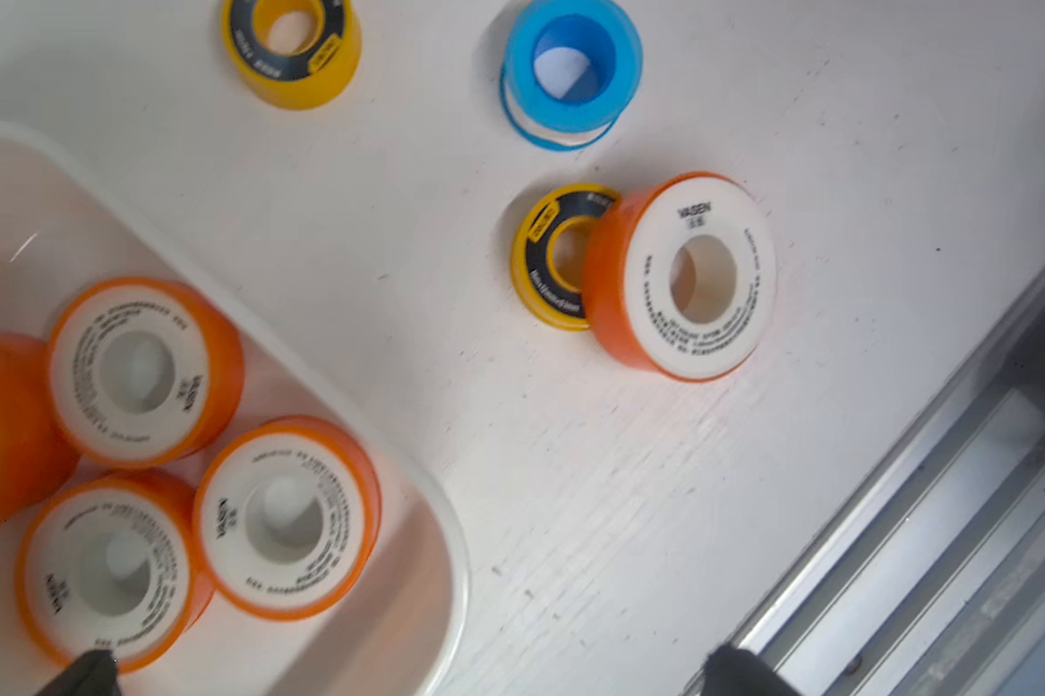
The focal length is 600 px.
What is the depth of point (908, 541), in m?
0.251
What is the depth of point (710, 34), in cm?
25.6
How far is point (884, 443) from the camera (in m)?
0.252
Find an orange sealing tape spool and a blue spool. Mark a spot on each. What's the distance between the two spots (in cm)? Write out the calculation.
Orange sealing tape spool: at (290, 495), depth: about 25.2 cm
Blue spool: at (577, 21), depth: about 24.0 cm
Gap in the image plane: about 21.4 cm
Depth gap = 25.2 - 24.0 = 1.2 cm
Straight-line distance = sqrt(gap in the image plane^2 + depth gap^2) = sqrt(21.4^2 + 1.2^2) = 21.4 cm
